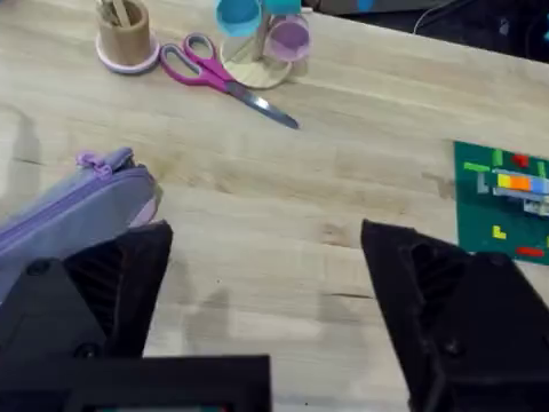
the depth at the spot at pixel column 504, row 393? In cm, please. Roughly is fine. 10cm
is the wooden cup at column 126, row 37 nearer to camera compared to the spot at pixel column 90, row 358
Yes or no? no
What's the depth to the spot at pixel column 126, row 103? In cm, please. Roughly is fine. 53cm
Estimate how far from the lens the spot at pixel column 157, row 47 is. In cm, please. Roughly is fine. 54cm
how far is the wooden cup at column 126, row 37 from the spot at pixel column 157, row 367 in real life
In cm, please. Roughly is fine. 48cm
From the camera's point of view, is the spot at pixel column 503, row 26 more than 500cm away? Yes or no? no
